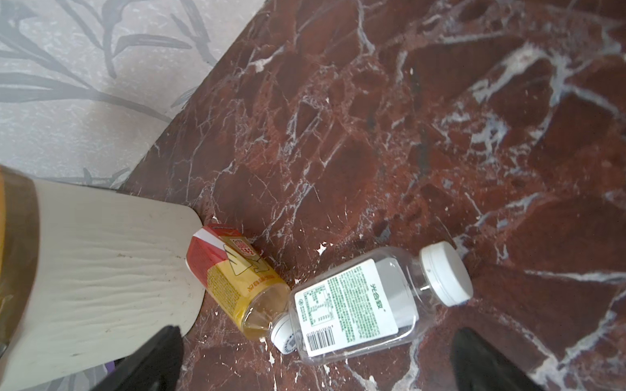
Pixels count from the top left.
### Point (624, 200) or point (322, 390): which one is nearer the camera?
point (624, 200)

### Can you tell me whether point (61, 281) or point (501, 296) is closer to the camera?
point (501, 296)

### How much distance separates the camera from point (398, 260) (cm)? Leave out the unit.
20.9

### Is it point (337, 69) or point (301, 343) that's farther from the camera?
point (337, 69)

### What's the length of the vector from point (398, 260) to point (337, 69) (cm)? Leave out the unit.
22.5

### If you stretched a string from point (322, 390) straight to point (624, 200), how long would it be (cm)? Leave out the unit.
28.1

